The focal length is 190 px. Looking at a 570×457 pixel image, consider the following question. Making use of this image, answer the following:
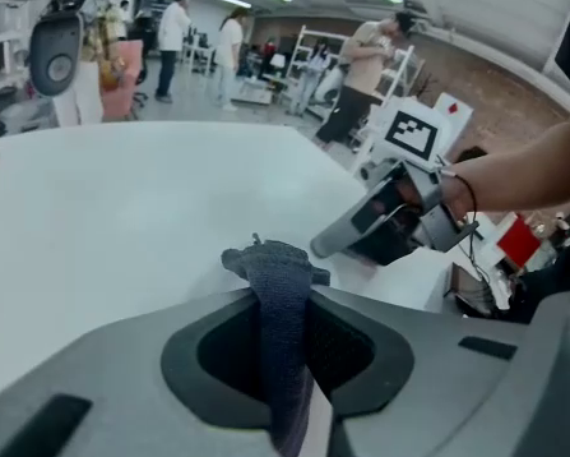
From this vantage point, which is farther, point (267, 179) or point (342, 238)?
point (267, 179)

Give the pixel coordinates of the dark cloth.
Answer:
(279, 273)

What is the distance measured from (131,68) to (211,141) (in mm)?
1964

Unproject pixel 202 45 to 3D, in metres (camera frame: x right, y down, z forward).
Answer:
(-2.301, -4.960, 3.562)

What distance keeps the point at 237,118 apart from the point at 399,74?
3003 mm

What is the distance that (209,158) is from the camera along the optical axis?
1.014 ft

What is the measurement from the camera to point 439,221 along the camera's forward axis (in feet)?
0.580

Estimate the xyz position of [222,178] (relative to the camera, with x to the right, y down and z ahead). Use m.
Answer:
(-0.100, -0.079, 0.291)

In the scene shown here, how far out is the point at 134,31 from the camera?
1138 mm

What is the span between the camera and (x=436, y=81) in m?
2.432

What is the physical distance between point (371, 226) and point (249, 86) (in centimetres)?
412.9

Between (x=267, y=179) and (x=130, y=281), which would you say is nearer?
(x=130, y=281)

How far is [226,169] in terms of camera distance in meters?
0.309

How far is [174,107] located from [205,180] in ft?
9.925

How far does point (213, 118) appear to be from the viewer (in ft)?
8.082

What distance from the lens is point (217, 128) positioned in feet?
1.270

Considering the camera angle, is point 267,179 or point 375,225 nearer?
point 375,225

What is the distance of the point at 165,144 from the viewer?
0.288 meters
